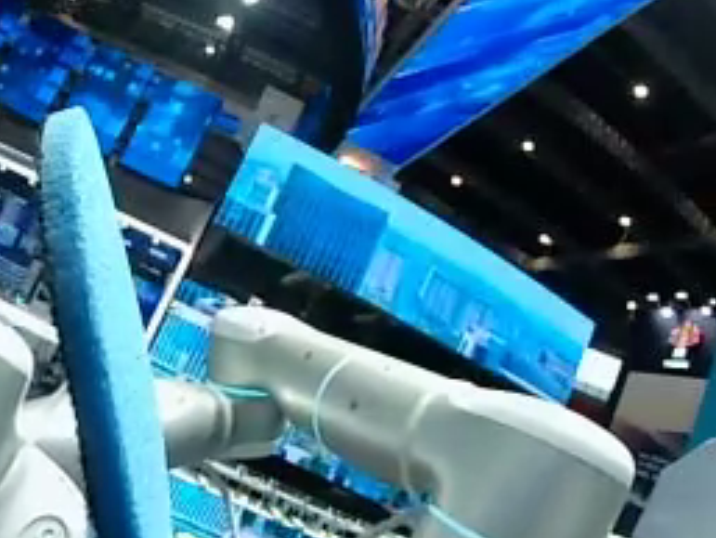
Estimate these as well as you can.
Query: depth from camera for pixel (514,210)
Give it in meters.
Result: approx. 7.468m
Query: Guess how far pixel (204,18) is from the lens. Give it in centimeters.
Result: approx. 606.5cm
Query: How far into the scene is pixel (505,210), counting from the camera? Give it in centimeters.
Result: approx. 747.3cm
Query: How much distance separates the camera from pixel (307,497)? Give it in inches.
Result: approx. 94.1in
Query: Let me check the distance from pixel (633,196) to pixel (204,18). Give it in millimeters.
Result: approx. 5231mm
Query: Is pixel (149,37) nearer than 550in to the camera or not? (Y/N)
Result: Y
